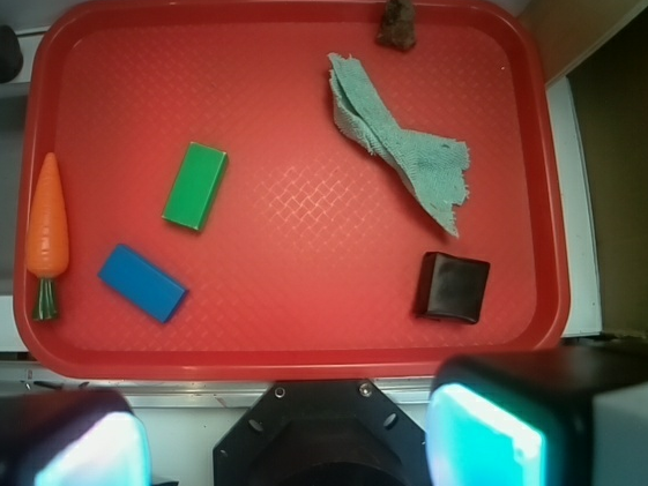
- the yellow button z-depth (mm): yellow button not visible
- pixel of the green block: [195, 185]
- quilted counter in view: N
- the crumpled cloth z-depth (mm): 285
